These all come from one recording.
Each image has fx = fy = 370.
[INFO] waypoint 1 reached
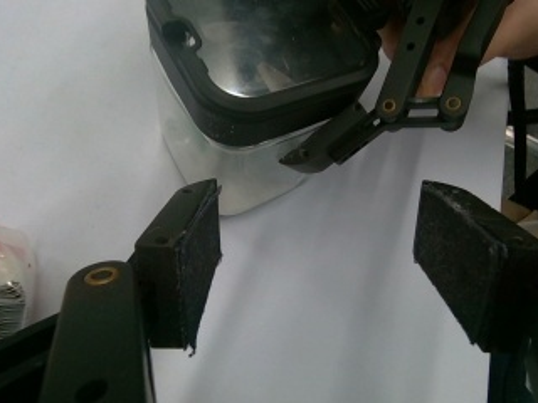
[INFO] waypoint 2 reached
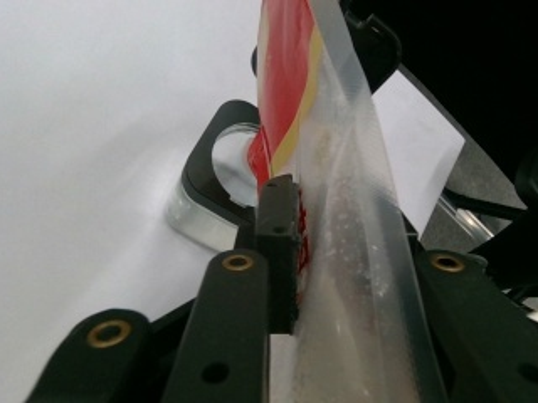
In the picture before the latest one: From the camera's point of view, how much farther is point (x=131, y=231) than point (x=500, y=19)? ~43mm.
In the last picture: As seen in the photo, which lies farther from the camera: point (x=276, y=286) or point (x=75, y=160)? Point (x=75, y=160).
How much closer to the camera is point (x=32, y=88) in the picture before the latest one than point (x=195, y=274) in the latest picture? 71mm.
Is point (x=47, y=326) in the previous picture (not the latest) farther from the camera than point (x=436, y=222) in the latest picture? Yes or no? No.
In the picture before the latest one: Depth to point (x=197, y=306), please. ~84mm.
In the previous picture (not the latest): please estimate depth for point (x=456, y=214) ~85mm.
